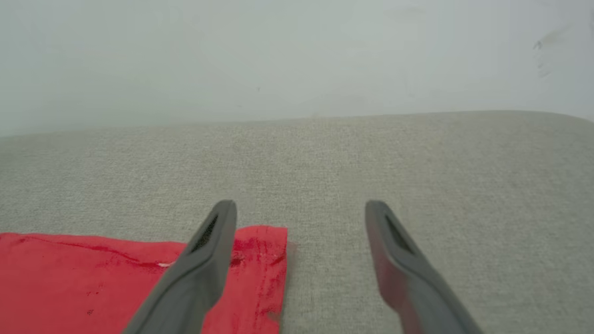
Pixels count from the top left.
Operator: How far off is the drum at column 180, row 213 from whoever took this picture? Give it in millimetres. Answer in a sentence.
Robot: I can't spot any drum.
Operator: From where this photo was taken, how far away is the white wall at column 270, row 35? Give it in millimetres. Tell me briefly.
Robot: Depth: 494 millimeters.
